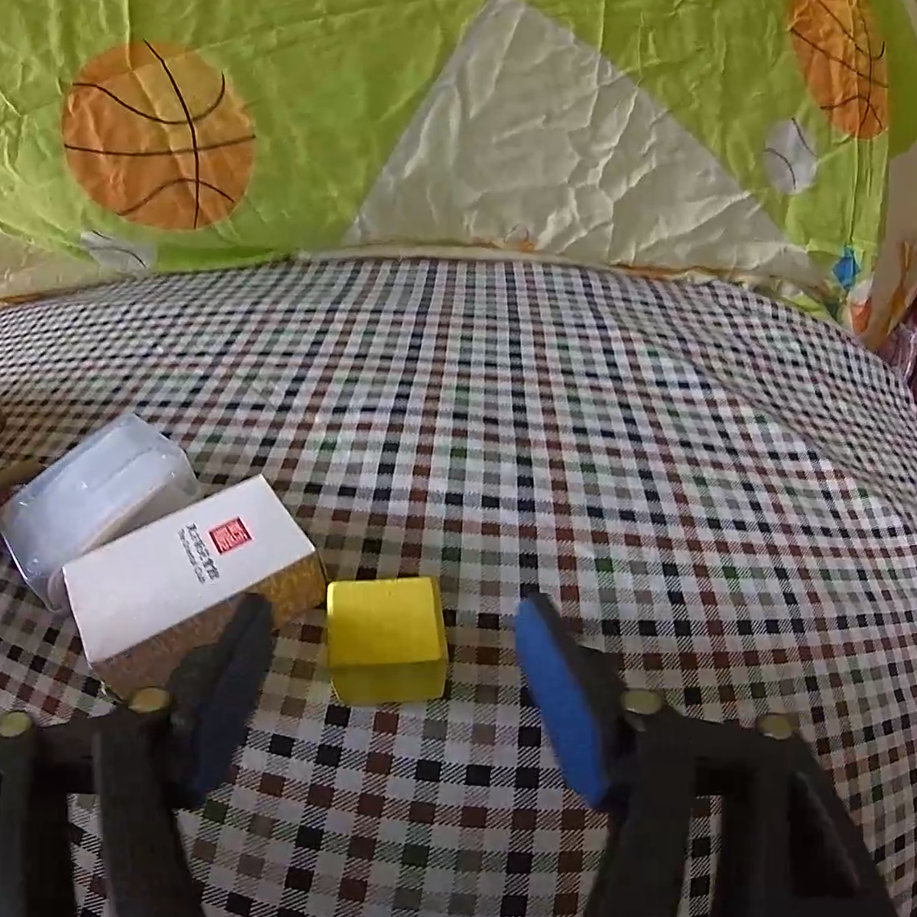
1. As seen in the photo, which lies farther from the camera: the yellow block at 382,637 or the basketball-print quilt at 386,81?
The basketball-print quilt
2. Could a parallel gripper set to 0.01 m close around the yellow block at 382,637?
No
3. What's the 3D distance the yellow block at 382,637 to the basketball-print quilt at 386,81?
31.2 cm
